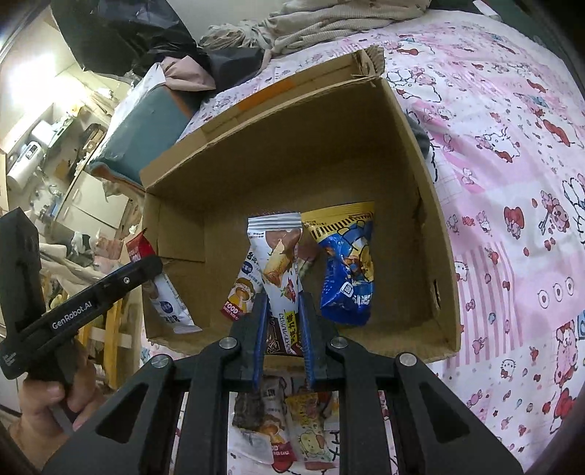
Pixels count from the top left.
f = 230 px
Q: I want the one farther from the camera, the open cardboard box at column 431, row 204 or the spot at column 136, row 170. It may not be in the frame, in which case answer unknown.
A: The spot at column 136, row 170 is farther.
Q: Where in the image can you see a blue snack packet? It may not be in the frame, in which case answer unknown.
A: column 347, row 266
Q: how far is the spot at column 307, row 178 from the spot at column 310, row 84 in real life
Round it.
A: Approximately 16 cm.
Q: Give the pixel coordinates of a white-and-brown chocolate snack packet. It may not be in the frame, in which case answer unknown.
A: column 279, row 263
